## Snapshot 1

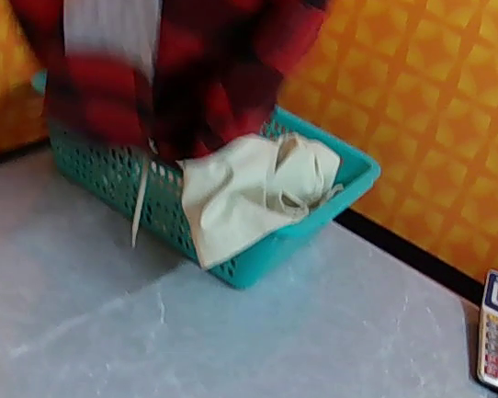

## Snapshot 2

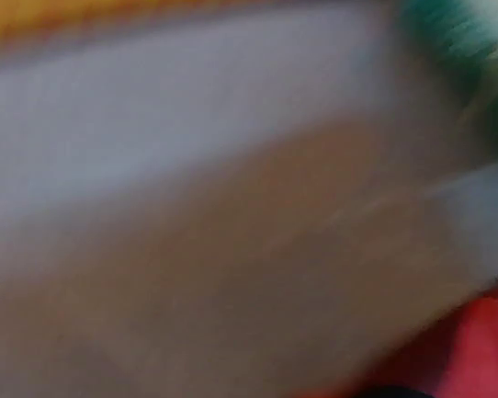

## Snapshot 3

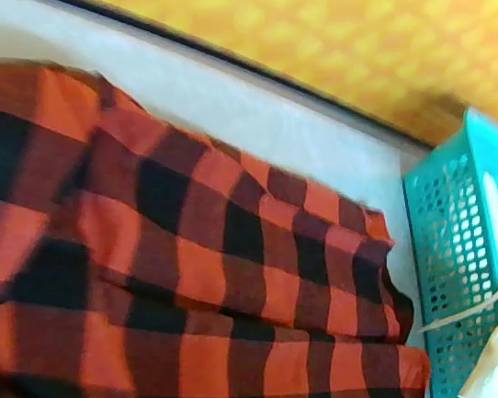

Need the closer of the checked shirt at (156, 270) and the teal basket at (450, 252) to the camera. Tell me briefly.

It looks like the checked shirt is nearer.

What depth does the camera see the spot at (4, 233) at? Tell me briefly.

About 10.7 inches from the camera.

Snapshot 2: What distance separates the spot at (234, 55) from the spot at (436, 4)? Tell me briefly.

My estimate is 8.7 inches.

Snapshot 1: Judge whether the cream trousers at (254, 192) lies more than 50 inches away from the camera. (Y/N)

N.

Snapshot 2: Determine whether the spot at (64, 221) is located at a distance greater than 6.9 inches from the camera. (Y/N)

Y.

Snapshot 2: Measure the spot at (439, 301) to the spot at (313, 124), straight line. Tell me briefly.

About 7.3 inches apart.

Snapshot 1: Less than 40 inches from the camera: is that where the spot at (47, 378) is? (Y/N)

Y.

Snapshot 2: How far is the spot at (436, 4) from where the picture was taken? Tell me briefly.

23.0 inches.

